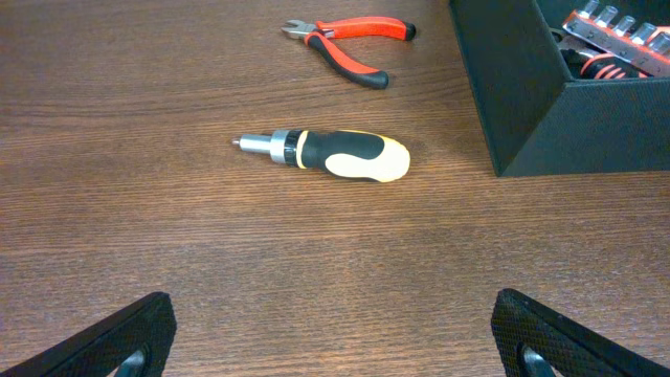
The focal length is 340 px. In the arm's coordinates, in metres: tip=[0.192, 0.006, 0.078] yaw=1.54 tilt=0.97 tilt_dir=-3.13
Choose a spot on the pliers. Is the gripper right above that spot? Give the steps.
Pliers: at (387, 26)
Going straight down, the gripper lands at: (346, 342)
Offset right in the image ≈ 0.036 m
Offset up in the image ≈ 0.234 m
Image right, in the arm's axes = (cos(yaw), sin(yaw)) = (cos(1.54), sin(1.54)) = (0.031, 1.000)
Image up, in the arm's axes = (-sin(yaw), cos(yaw)) = (-1.000, 0.031)
Move = offset right · image right + offset up · image up = 0.036 · (0.031, 1.000) + 0.234 · (-1.000, 0.031) = (-0.233, 0.043) m
Goal = tip + move = (0.192, 0.006) + (-0.233, 0.043) = (-0.041, 0.049) m
Distance to move = √((-0.233)² + 0.043²) = 0.237 m
Lined up (within 0.02 m)? 0.237 ≥ 0.02, so no
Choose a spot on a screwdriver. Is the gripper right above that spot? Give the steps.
Screwdriver: at (359, 155)
Going straight down, the gripper lands at: (346, 342)
Offset right in the image ≈ 0.009 m
Offset up in the image ≈ 0.096 m
Image right, in the arm's axes = (cos(yaw), sin(yaw)) = (cos(1.54), sin(1.54)) = (0.031, 1.000)
Image up, in the arm's axes = (-sin(yaw), cos(yaw)) = (-1.000, 0.031)
Move = offset right · image right + offset up · image up = 0.009 · (0.031, 1.000) + 0.096 · (-1.000, 0.031) = (-0.096, 0.012) m
Goal = tip + move = (0.192, 0.006) + (-0.096, 0.012) = (0.096, 0.018) m
Distance to move = √((-0.096)² + 0.012²) = 0.097 m
Lined up (within 0.02 m)? 0.097 ≥ 0.02, so no
